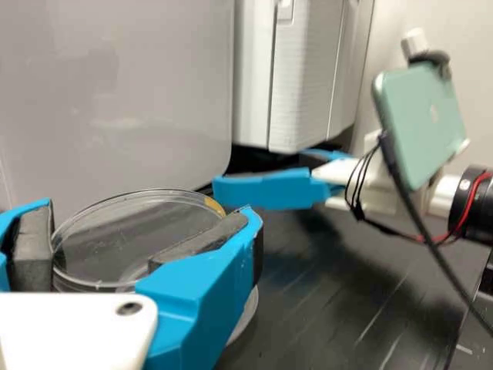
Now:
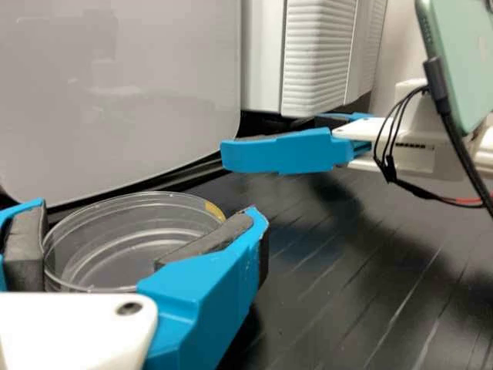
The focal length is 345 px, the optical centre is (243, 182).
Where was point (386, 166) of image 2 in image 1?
[355, 207]
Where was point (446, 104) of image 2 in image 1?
[396, 167]
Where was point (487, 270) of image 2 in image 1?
[442, 297]
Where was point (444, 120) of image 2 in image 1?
[395, 179]
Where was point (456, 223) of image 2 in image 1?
[420, 254]
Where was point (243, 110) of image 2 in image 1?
[233, 144]
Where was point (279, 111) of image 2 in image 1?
[267, 146]
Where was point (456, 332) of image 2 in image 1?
[410, 350]
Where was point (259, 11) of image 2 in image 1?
[250, 60]
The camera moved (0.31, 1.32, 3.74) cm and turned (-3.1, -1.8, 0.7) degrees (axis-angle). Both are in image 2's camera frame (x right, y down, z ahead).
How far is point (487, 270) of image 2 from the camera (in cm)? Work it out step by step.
Match in image 1: (442, 297)
Lens distortion: small
Without the rotation = (442, 297) rotated by (3.1, 1.8, -0.7) degrees = (455, 276)
Parallax in x = 455 - 487 = -32 px
Pixels from centre = 455 - 243 = 212 px
Depth = (focal length * move right - pixels from centre * move ahead) / parallax = (345 * 0.31 - 212 * 3.74) / (-32) = (106.95 - 792.88) / (-32) = -685.93 / (-32) = 21.4 cm
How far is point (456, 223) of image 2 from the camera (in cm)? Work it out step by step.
Match in image 1: (420, 254)
Lens distortion: small
Without the rotation = (420, 254) rotated by (3.1, 1.8, -0.7) degrees = (433, 234)
Parallax in x = 433 - 456 = -23 px
Pixels from centre = 433 - 243 = 190 px
Depth = (focal length * move right - pixels from centre * move ahead) / parallax = (345 * 0.31 - 190 * 3.74) / (-23) = (106.95 - 710.6) / (-23) = -603.65 / (-23) = 26.2 cm
